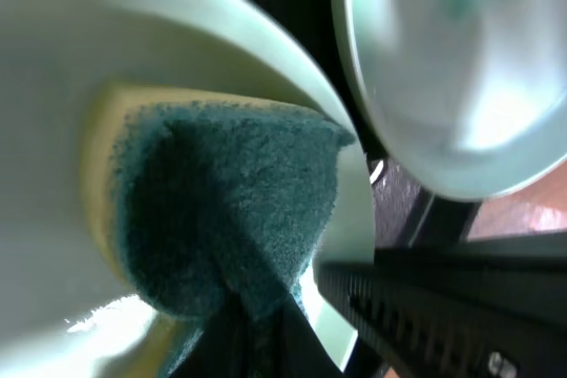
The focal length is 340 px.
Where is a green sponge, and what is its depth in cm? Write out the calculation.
Location: (225, 193)
Edge pixels: (230, 293), (234, 104)
Apparent span = sqrt((234 - 230)^2 + (293 - 104)^2) = 189 px
Real span ≈ 4.7 cm
Distance from the camera = focal length * real span / apparent span = 340 * 4.7 / 189 = 8.5 cm
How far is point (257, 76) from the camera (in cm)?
9.6
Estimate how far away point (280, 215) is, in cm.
9.1
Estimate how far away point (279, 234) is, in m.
0.09
